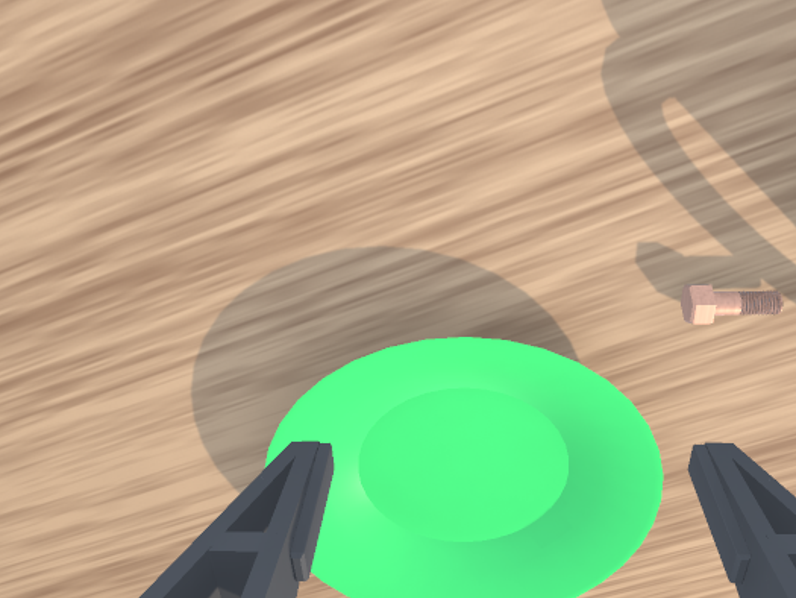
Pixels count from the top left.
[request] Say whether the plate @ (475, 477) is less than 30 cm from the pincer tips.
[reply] Yes
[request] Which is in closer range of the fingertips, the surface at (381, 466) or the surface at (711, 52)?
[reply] It's the surface at (711, 52).
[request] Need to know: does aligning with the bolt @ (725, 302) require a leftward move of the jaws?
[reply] No
